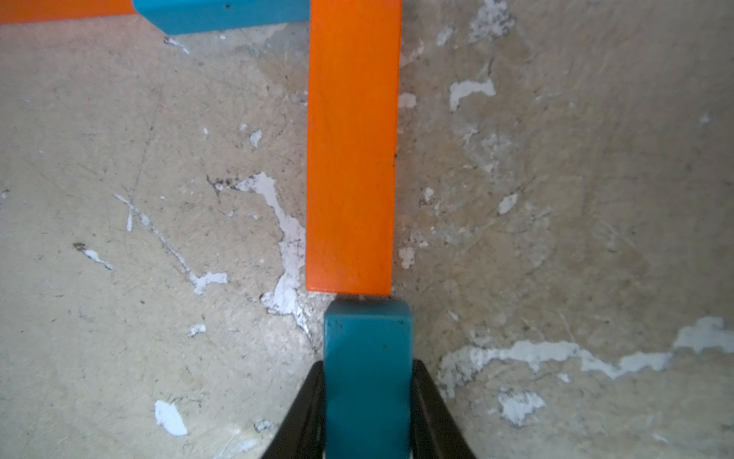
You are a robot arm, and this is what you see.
Input: How far left or right of the fingertips is the orange block seen at (x=355, y=27)? Report lengths in centimeters. Digits only. Use signs: + is right.
Output: -0.4
Input: How much further along its pointing direction must the tool tip go to reach the level of the orange block seen at (x=355, y=27)? Report lengths in centimeters. Digits only.
Output: 3.4
Input: With depth held fixed, what translation aligns the gripper with the blue block seen at (x=368, y=329)? Report lengths in centimeters. Digits only. Positive means right and up.
Output: (+0.1, +2.4)
